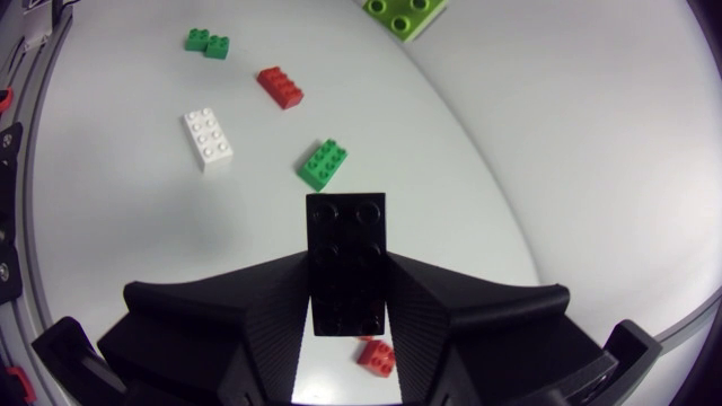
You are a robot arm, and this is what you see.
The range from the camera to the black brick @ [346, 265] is 10 cm.
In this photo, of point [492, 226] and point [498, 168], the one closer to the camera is point [492, 226].
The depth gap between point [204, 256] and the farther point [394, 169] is 20 cm.
